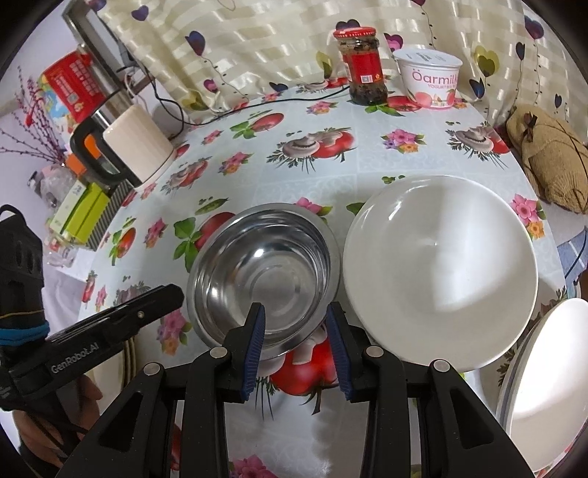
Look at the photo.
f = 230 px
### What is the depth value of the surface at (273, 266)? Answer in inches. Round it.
8 inches.

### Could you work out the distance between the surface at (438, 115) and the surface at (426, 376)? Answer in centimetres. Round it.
35 centimetres.

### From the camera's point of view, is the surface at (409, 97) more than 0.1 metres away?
Yes.

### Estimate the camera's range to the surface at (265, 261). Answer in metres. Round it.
0.20 metres.

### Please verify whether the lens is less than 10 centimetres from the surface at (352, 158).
No.

